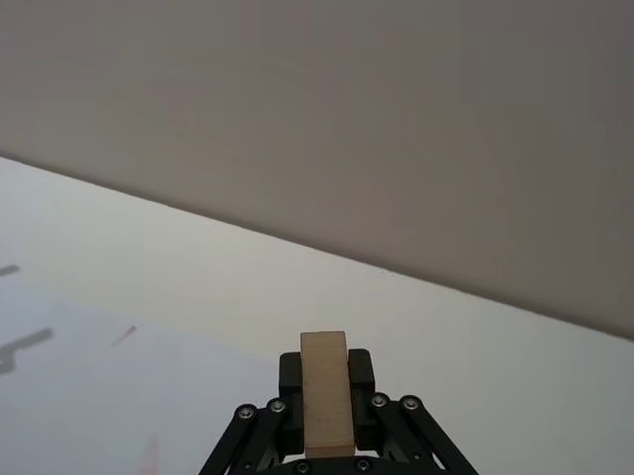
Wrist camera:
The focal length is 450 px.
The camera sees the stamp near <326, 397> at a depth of 149 millimeters.
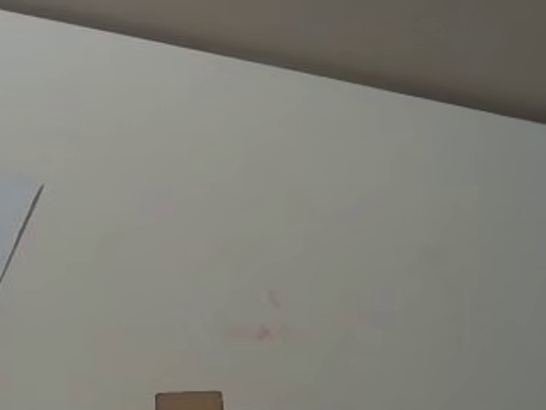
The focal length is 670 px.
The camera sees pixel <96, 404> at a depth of 227 millimeters.
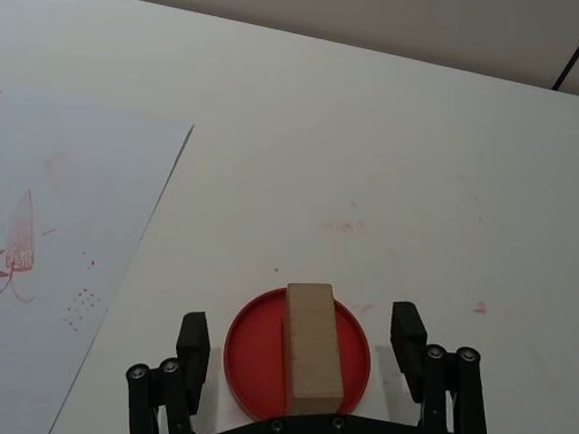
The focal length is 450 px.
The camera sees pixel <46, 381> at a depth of 192 millimeters.
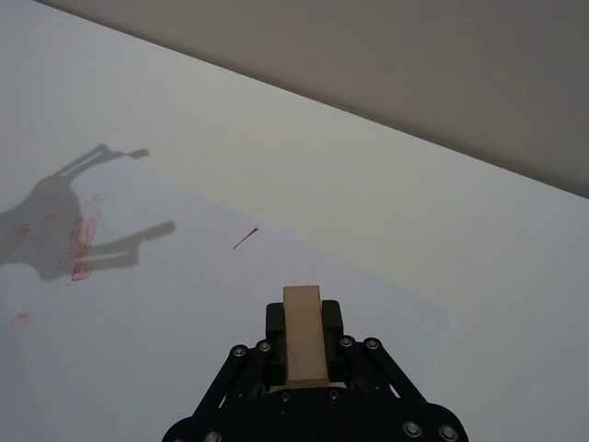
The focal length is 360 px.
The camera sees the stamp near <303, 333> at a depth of 152 millimeters.
